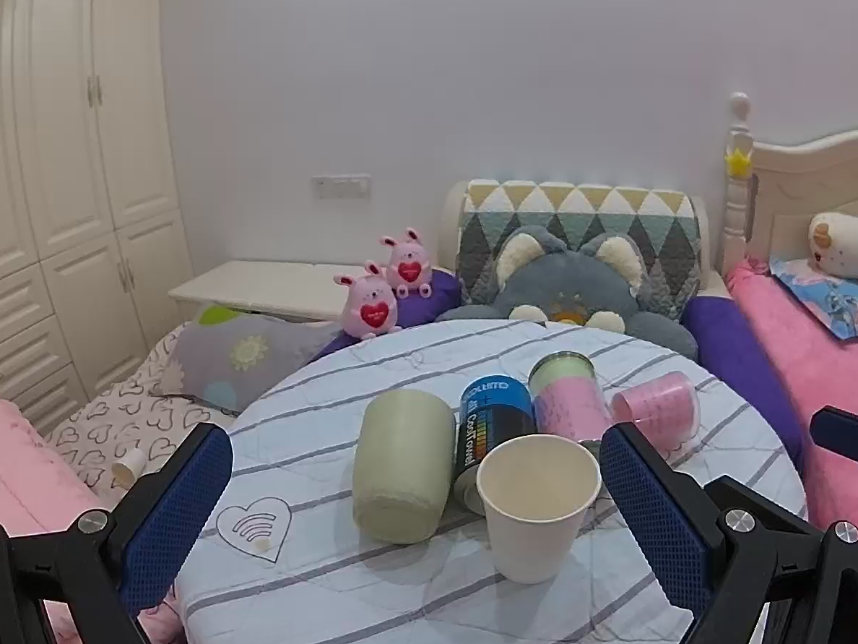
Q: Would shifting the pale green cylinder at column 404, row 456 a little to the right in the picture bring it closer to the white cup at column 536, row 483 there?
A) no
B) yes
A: B) yes
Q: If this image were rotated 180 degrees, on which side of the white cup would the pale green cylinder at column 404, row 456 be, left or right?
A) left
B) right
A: B) right
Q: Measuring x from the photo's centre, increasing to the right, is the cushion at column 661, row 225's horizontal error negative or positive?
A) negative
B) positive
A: B) positive
